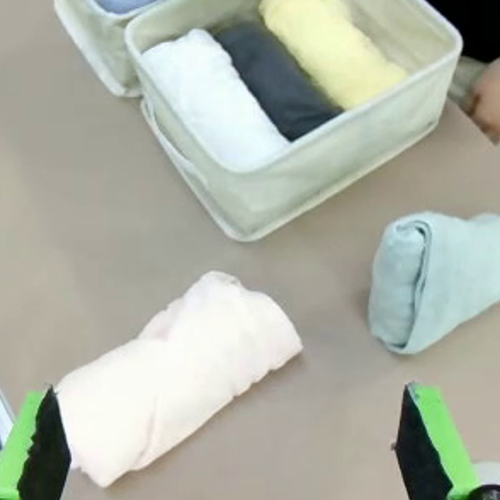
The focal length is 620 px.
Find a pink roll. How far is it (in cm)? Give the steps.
Pixel: (179, 376)
Opposite edges: (139, 336), (203, 424)
Apparent size = √((203 − 139)² + (424 − 336)²) = 109 px
Real size ≈ 9.4 cm
Distance = focal length × real size / apparent size = 620 × 9.4 / 109 = 53.5 cm
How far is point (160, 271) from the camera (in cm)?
62.0
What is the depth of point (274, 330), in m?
0.527
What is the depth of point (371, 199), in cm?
64.8
